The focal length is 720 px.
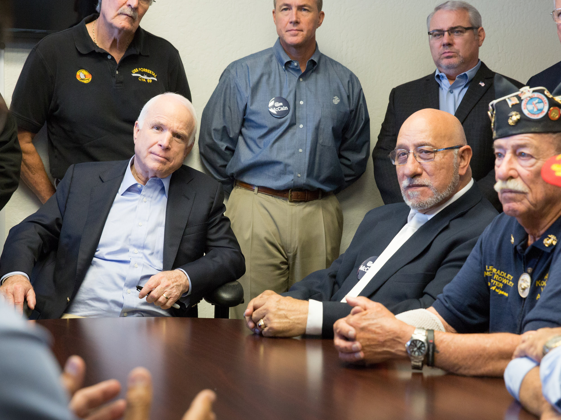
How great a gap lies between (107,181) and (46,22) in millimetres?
1249

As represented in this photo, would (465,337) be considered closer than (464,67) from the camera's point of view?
Yes

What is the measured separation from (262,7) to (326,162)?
1023 mm

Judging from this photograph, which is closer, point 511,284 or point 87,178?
point 511,284

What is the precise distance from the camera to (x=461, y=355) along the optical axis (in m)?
1.63

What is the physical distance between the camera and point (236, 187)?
13.4 ft

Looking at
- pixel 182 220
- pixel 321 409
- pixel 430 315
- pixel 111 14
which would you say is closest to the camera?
pixel 321 409

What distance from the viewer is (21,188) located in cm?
383

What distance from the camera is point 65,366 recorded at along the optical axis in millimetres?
1611

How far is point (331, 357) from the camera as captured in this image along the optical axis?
71.6 inches

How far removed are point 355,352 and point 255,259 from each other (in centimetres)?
233

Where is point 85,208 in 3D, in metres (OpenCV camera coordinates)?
(-0.80, 0.00, 2.95)

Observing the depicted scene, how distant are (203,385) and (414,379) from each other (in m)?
0.47

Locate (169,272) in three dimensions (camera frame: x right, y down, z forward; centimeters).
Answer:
(-42, 24, 272)

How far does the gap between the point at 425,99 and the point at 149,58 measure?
1542 mm

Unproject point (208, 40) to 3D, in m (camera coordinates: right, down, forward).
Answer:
(-0.42, -0.98, 4.17)

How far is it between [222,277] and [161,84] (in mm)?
1340

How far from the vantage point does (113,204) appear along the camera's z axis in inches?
118

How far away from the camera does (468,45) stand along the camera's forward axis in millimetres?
4059

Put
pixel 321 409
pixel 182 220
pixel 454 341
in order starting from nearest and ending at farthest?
pixel 321 409 → pixel 454 341 → pixel 182 220

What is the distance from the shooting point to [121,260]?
2873 mm

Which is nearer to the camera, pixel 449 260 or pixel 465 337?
pixel 465 337

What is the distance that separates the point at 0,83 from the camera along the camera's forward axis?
379cm
